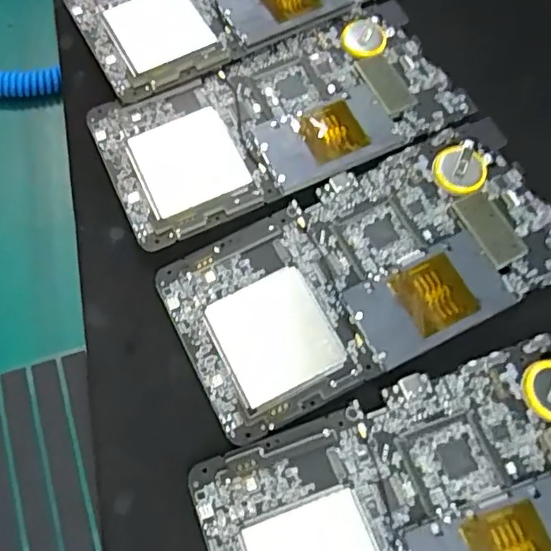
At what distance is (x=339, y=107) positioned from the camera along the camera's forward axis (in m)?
0.234

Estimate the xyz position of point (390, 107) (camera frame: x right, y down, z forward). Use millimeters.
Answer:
(49, -72, 236)

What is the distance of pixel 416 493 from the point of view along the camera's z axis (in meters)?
0.201

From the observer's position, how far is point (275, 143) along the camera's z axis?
0.741 ft

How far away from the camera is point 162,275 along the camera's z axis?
0.704 feet

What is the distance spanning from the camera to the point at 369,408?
20.7 centimetres

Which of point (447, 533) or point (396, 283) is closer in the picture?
point (447, 533)

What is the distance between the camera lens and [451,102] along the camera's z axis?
0.794 feet

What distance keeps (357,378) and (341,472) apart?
0.107 feet

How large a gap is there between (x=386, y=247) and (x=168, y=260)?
0.086 meters

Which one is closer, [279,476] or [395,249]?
[279,476]

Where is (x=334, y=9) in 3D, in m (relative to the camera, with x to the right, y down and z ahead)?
(0.027, -0.123, 0.245)

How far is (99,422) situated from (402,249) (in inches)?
5.36

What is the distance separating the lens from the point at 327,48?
245 millimetres

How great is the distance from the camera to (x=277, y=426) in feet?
0.671

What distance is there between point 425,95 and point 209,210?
108 mm

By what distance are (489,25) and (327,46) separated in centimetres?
10.2

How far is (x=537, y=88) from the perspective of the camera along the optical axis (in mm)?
272

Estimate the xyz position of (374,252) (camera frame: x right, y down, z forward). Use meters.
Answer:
(0.038, -0.010, 0.222)

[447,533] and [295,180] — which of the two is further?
[295,180]

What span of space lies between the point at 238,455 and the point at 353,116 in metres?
0.143
